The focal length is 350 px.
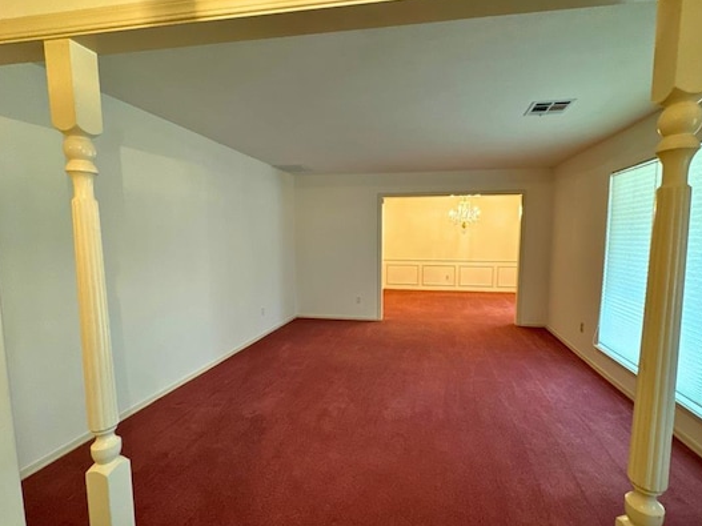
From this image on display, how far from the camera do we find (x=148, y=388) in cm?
303

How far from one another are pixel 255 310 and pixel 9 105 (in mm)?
3080

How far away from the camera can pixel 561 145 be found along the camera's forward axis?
12.1 feet

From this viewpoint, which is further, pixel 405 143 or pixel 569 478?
pixel 405 143

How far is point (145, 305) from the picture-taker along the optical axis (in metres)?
3.02

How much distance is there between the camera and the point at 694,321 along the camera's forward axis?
7.07ft

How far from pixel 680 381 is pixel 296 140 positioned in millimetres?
3785

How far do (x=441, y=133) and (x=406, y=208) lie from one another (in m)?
5.70

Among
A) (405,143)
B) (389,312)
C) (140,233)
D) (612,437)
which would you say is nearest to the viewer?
(612,437)

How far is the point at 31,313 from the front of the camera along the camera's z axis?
221 cm

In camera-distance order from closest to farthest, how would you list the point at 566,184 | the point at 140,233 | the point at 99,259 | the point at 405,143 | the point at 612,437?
1. the point at 99,259
2. the point at 612,437
3. the point at 140,233
4. the point at 405,143
5. the point at 566,184

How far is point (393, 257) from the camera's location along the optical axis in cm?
920

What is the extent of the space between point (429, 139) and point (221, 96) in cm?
193

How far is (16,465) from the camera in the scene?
1616 mm

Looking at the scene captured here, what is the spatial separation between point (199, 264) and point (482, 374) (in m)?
3.04

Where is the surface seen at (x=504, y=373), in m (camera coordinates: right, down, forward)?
(1.56, 1.12, 3.43)

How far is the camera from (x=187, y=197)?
3.47 m

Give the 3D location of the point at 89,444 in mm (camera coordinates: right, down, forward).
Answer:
(-1747, 1227, 2510)

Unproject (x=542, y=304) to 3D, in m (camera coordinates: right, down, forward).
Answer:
(2.92, 0.63, 5.12)

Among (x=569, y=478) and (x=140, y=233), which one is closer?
(x=569, y=478)

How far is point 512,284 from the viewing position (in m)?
8.36

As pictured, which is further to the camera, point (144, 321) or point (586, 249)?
point (586, 249)

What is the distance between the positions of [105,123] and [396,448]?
300cm
